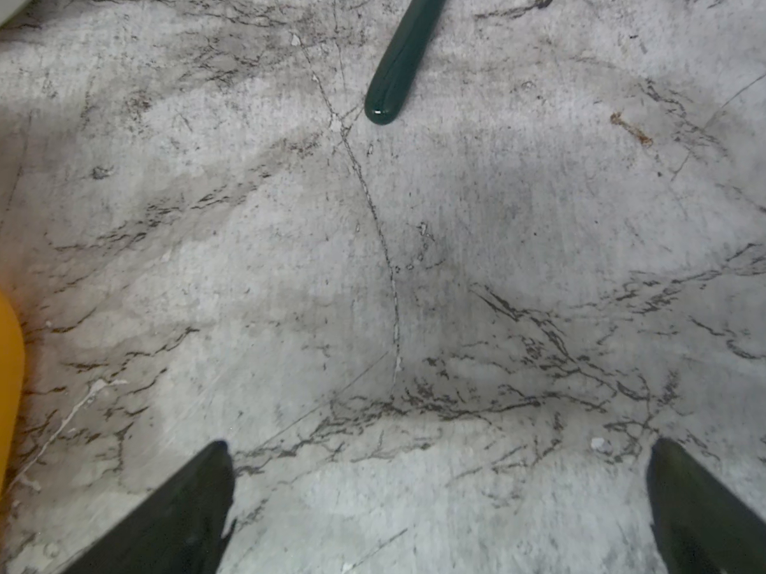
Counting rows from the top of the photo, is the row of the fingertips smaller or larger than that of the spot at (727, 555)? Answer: smaller
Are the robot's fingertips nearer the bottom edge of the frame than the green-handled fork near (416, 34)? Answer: yes
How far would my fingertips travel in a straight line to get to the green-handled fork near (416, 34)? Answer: 14.8 centimeters
